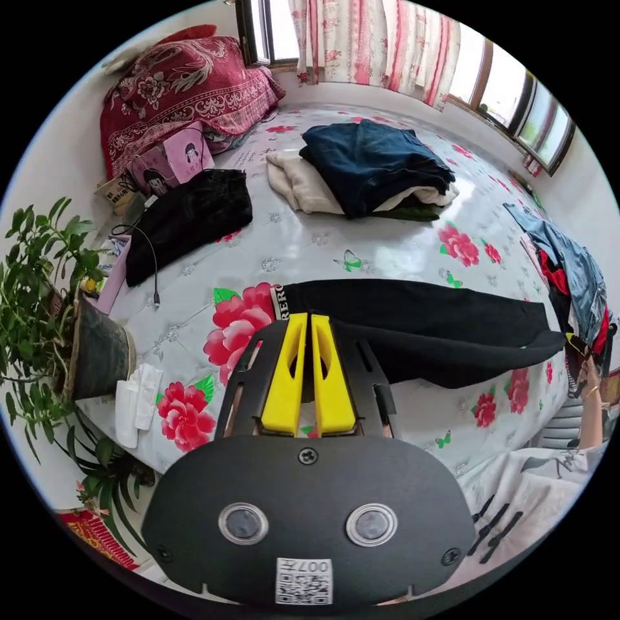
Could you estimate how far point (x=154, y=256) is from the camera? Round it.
0.32 meters
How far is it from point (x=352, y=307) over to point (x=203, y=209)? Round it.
0.39 meters
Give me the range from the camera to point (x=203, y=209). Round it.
0.33 meters
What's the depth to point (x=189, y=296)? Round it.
0.33 meters
